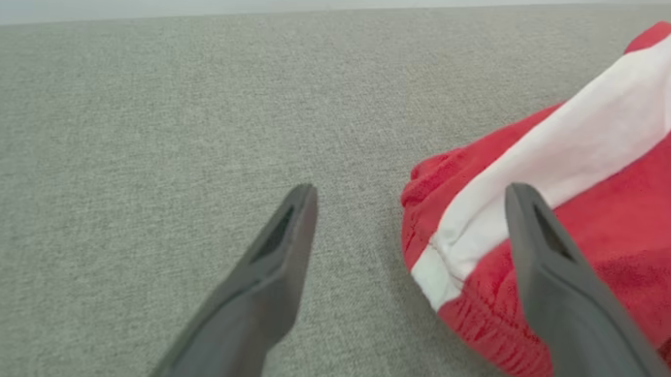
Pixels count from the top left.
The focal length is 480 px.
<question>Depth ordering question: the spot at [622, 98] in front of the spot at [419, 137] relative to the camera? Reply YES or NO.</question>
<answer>YES</answer>
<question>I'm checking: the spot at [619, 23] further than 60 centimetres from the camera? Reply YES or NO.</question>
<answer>NO</answer>
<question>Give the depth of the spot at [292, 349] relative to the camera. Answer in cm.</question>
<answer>The distance from the camera to the spot at [292, 349] is 14.7 centimetres.</answer>
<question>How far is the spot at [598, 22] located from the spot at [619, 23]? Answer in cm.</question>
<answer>Taking depth into account, the spot at [598, 22] and the spot at [619, 23] are 2.4 centimetres apart.</answer>
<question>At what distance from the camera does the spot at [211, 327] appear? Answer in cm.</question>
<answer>The image puts the spot at [211, 327] at a depth of 7.7 centimetres.</answer>
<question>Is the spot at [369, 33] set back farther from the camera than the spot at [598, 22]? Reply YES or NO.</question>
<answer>NO</answer>
